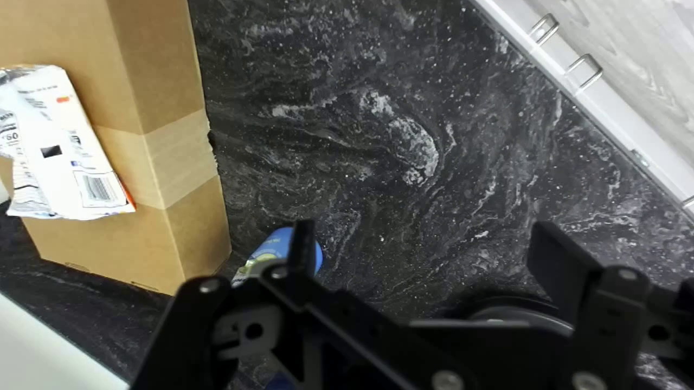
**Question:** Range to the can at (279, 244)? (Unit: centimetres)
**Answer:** 41.8 cm

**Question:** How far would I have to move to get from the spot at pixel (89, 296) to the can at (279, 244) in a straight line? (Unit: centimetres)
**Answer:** 36.7 cm

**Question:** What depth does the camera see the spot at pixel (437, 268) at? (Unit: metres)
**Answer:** 0.406 m

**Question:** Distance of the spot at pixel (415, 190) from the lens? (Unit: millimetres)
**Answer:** 368 mm

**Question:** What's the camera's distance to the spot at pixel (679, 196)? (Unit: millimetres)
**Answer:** 304 mm

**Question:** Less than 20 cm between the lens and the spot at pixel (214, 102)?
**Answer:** No

